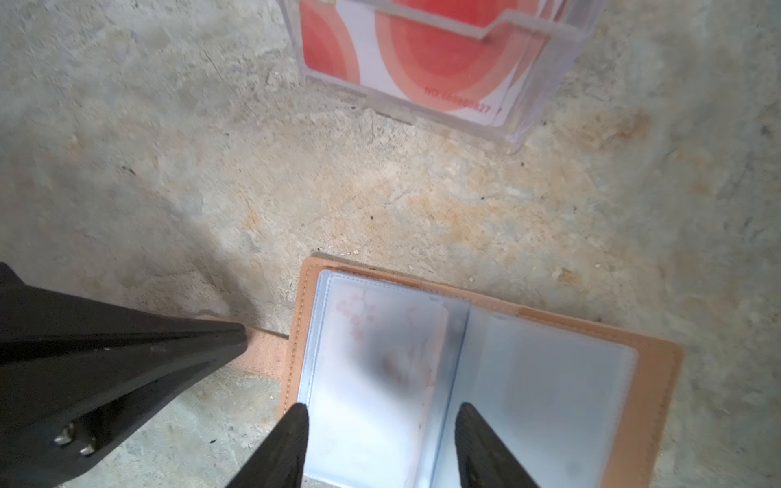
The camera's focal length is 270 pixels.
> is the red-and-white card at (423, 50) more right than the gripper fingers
Yes.
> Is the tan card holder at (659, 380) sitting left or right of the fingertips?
right
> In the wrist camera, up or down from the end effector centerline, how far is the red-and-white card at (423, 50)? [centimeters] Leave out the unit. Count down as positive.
-10.7
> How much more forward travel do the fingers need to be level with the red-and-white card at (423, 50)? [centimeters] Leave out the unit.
6.0
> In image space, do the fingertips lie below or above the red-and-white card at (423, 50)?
Below.
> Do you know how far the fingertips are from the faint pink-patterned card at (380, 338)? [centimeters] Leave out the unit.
3.8
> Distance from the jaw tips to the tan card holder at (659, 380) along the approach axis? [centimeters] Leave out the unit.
1.8
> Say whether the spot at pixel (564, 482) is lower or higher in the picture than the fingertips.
Lower.
